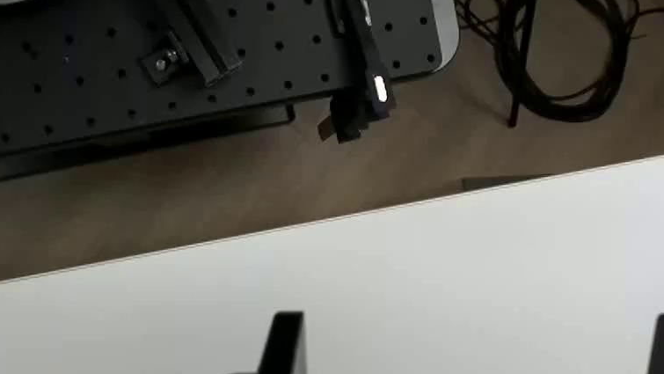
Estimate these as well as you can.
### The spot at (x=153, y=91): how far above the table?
40 mm

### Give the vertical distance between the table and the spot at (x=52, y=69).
41 mm

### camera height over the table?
566 mm

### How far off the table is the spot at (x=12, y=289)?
0 mm

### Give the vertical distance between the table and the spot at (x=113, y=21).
40 mm

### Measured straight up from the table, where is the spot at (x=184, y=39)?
61 mm

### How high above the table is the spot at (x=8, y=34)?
41 mm

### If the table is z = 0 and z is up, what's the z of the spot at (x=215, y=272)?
0 mm

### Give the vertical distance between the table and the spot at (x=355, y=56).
46 mm

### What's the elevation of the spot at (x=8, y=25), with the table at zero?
41 mm

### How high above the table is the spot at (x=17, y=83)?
41 mm

